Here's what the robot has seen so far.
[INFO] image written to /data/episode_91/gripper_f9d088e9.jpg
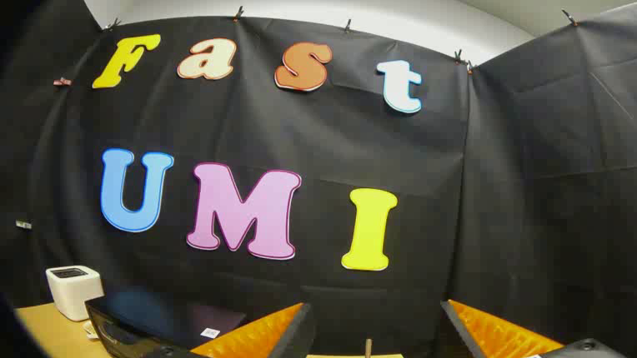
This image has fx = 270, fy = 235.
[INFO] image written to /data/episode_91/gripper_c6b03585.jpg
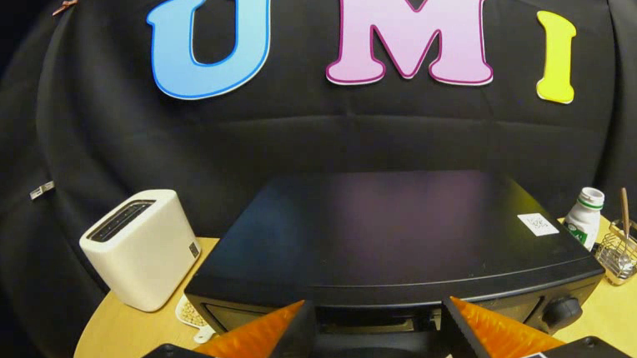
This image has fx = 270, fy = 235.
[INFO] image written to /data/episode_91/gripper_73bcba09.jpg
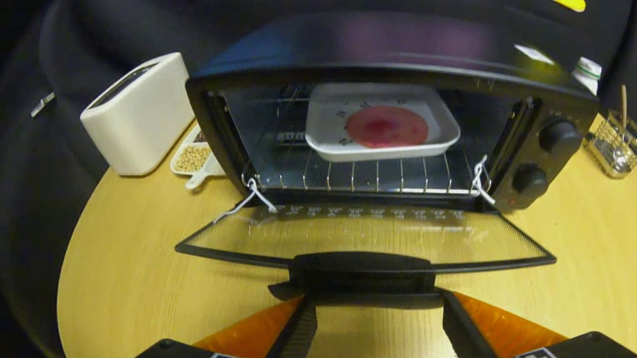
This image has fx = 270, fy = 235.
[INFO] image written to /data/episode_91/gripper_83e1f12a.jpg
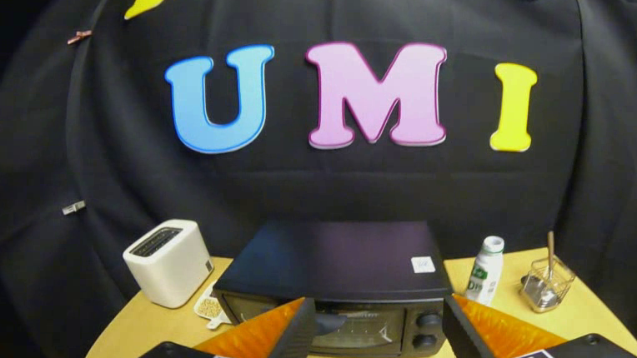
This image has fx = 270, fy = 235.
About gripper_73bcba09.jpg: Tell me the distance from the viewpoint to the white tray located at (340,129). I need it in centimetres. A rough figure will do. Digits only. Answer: 28
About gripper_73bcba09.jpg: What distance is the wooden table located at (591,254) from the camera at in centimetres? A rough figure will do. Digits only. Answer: 19
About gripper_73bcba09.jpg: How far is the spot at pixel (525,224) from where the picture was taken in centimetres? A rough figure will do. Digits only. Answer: 25
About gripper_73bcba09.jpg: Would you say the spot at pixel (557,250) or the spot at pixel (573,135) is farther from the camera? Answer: spot at pixel (557,250)
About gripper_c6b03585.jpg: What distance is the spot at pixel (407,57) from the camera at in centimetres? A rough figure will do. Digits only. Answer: 49
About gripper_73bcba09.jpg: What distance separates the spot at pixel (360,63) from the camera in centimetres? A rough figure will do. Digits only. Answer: 16
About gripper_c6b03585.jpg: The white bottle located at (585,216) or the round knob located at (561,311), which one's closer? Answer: round knob
